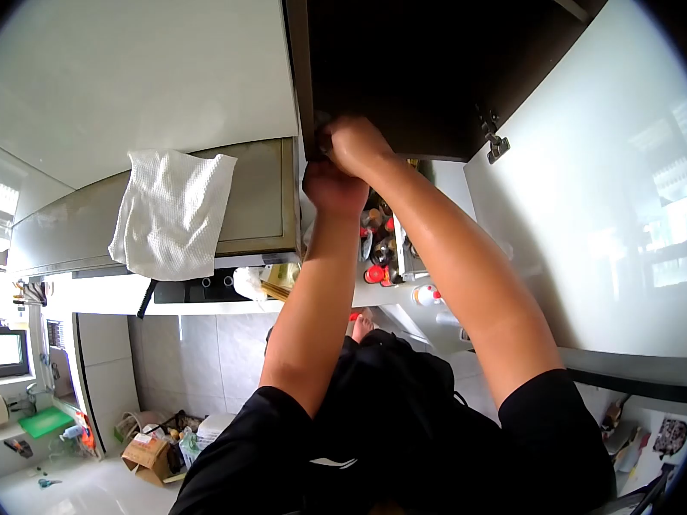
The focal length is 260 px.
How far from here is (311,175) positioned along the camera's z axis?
16.35 inches

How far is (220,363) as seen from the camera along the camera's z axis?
5.265 ft

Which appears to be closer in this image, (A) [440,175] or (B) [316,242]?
(B) [316,242]

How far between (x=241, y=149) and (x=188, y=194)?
0.310ft

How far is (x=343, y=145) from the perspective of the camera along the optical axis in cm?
33.2

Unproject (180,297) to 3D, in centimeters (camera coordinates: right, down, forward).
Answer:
(-79.8, 19.1, 110.3)

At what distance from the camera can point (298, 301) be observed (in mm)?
359

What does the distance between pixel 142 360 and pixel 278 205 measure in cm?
202.6

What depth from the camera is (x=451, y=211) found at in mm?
285

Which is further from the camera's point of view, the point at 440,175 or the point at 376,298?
the point at 376,298

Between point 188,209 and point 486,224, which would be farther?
point 486,224

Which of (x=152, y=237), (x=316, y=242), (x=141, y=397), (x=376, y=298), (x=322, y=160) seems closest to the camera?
(x=152, y=237)

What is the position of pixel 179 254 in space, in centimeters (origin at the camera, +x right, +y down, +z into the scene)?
(-20.7, -0.5, 28.6)

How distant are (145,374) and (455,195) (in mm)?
2221

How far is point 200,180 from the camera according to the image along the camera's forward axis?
11.59 inches

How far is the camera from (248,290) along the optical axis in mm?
976

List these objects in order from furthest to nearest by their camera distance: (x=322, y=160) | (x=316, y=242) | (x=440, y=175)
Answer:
(x=440, y=175), (x=322, y=160), (x=316, y=242)

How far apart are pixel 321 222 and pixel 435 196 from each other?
0.172m

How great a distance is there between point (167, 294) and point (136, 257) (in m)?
0.944

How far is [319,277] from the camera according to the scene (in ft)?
1.201

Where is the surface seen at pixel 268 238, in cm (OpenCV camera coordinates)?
(-8.9, -2.3, 30.7)

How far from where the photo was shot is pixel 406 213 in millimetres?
311

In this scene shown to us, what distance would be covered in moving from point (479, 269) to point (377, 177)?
0.539ft
